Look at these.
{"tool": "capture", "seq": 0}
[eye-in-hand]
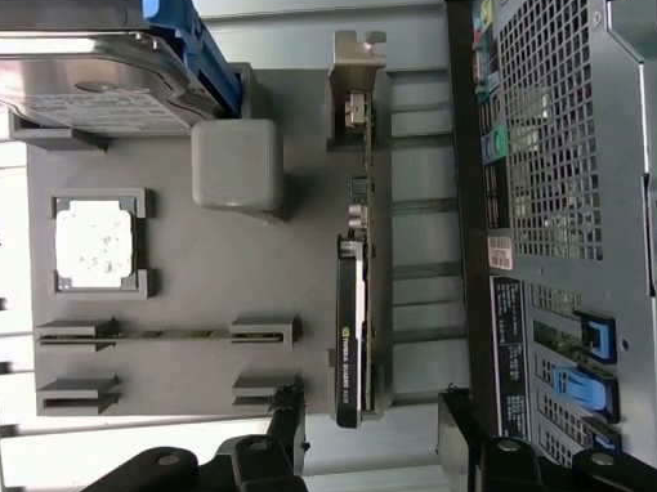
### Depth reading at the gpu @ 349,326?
23 cm

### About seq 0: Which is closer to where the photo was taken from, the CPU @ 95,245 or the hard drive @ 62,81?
the hard drive

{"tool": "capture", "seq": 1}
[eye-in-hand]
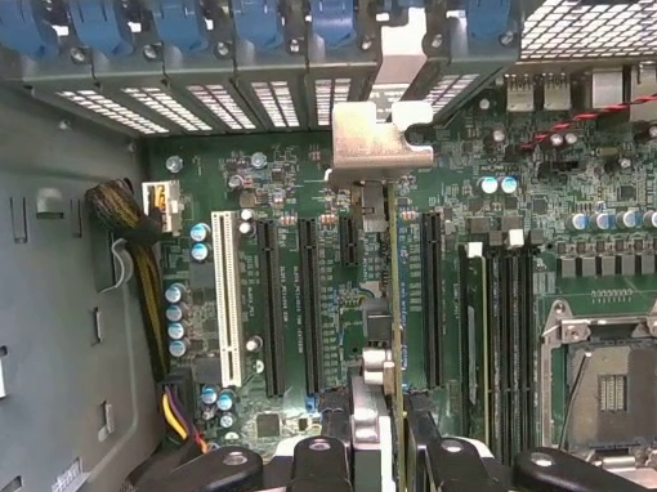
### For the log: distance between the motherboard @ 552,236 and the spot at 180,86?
19 cm

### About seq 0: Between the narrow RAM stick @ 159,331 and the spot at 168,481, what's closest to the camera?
the spot at 168,481

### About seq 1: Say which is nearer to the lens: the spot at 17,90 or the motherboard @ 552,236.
the spot at 17,90

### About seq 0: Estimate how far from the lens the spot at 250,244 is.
31 cm

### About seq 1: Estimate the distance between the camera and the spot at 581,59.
22 cm

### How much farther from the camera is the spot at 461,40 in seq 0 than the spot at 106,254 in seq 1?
8 cm

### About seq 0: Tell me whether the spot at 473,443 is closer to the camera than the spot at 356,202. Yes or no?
yes

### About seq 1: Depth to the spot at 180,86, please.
16 cm

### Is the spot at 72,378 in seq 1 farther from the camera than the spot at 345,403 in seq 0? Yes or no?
no

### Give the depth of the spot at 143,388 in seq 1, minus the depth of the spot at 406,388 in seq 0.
-7 cm

